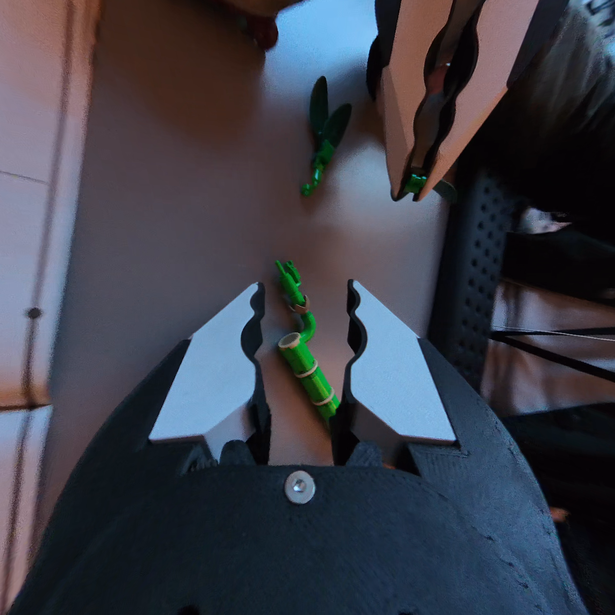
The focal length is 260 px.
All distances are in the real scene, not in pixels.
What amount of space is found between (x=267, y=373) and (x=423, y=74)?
0.633ft

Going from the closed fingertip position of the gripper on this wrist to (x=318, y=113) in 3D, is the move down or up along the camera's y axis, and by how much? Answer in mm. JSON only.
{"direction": "up", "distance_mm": 120}

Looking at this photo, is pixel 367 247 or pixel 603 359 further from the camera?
pixel 603 359

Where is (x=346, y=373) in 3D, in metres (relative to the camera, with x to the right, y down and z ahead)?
(0.012, 0.020, 0.079)

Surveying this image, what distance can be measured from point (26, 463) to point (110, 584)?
113 mm

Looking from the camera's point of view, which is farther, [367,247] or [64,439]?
[367,247]

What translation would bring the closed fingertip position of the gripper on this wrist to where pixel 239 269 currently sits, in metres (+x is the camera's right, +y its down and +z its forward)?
(-0.042, -0.009, 0.008)

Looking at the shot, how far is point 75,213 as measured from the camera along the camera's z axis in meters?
0.12

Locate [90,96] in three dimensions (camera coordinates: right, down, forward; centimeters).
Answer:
(-10.0, -9.7, 11.9)

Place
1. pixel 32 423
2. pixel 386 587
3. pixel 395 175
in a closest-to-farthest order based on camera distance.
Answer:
1. pixel 386 587
2. pixel 32 423
3. pixel 395 175

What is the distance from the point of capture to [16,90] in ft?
0.35

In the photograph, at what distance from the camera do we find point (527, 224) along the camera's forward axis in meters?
0.39

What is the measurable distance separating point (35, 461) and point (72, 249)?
0.09 metres

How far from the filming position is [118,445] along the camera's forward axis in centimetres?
6.1

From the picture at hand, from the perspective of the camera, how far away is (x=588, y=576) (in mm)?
213

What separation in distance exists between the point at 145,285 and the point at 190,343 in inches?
2.55

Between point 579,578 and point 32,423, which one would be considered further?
point 579,578

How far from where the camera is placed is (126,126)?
4.99 inches

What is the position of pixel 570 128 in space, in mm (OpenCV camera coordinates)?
(280, -190, 275)

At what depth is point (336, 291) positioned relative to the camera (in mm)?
203

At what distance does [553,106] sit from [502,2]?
18.7 cm

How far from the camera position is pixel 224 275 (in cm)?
15.5

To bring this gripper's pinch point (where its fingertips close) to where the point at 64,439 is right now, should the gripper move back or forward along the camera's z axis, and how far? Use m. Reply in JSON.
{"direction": "back", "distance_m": 0.035}

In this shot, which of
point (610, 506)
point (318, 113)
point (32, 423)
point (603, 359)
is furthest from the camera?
point (603, 359)

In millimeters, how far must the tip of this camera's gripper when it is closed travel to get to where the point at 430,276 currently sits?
177

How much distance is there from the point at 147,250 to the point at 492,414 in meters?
0.16

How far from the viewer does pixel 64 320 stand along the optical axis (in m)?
0.12
